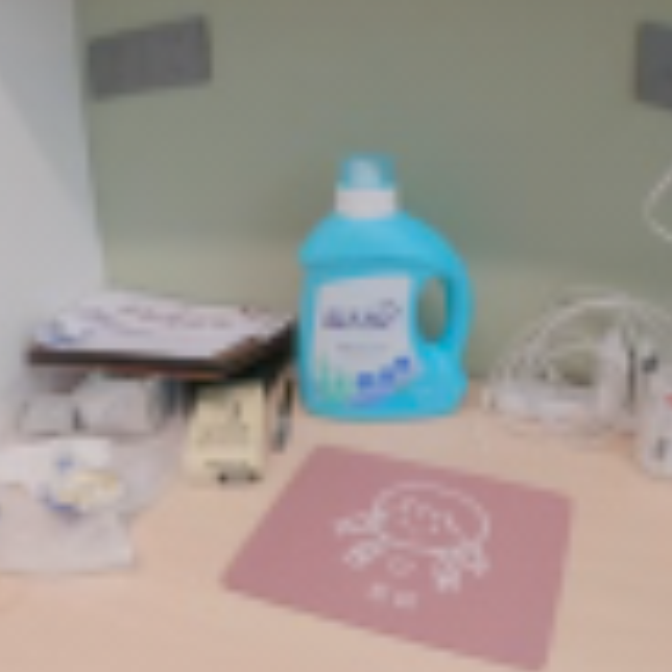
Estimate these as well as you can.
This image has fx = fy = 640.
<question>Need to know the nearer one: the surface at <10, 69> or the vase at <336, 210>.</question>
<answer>No vase in view.</answer>
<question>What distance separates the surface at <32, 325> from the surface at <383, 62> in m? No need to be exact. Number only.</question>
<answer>0.52</answer>
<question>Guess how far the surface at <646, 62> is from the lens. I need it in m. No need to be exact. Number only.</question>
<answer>0.56</answer>
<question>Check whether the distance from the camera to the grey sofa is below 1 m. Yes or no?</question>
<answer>Not in the image.</answer>
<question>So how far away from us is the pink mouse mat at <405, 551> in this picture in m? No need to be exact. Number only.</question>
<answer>0.51</answer>
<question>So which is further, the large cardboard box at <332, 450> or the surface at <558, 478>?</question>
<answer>Large cardboard box not visible.</answer>
